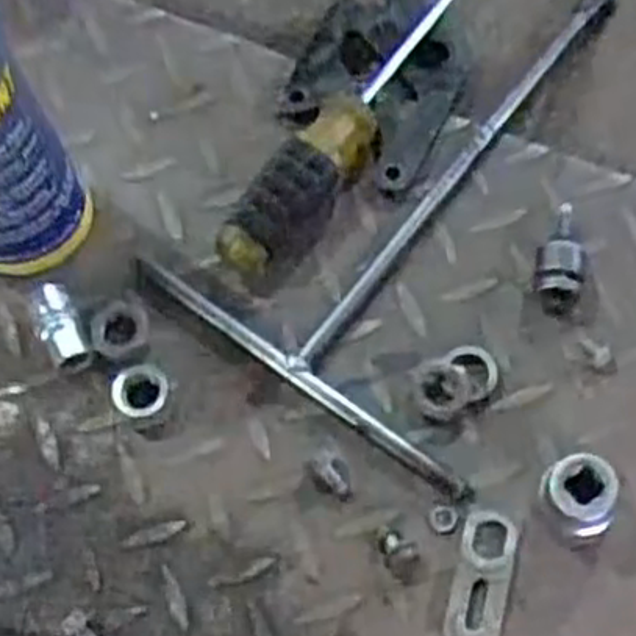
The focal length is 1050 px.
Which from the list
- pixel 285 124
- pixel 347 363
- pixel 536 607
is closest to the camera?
pixel 536 607

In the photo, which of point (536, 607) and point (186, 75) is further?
point (186, 75)

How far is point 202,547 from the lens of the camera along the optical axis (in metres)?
0.481

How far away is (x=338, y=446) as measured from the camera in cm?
49.1

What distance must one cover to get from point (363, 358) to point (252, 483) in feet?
0.259

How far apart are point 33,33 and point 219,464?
0.853 feet

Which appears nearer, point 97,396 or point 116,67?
point 97,396

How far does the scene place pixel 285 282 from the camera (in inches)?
20.77

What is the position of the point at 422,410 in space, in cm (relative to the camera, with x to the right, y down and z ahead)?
(5.0, 4.4, 49.6)

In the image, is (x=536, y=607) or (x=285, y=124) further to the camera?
(x=285, y=124)

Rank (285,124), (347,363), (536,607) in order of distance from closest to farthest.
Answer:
(536,607) → (347,363) → (285,124)

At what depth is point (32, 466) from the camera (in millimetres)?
503

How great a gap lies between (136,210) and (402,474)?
0.637 feet

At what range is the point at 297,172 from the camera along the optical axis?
1.718ft

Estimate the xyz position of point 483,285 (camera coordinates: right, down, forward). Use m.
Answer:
(0.082, -0.016, 0.521)

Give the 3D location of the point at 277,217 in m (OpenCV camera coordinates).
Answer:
(-0.019, -0.048, 0.522)

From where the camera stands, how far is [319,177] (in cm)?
52.7

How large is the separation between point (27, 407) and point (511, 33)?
322mm

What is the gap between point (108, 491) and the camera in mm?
495

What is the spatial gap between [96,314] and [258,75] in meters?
0.159

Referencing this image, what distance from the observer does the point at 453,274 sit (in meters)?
0.525

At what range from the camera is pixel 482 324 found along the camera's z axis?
20.04 inches

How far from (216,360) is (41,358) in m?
0.083
